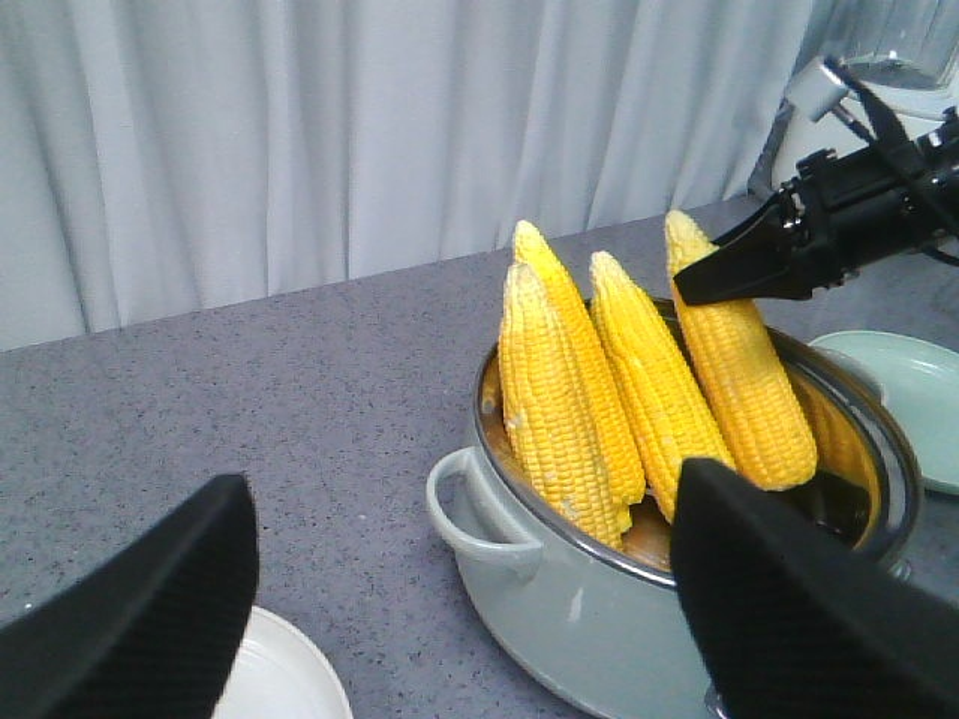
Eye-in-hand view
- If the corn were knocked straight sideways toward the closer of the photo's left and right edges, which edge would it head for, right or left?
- Right
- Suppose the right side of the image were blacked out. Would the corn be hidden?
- Yes
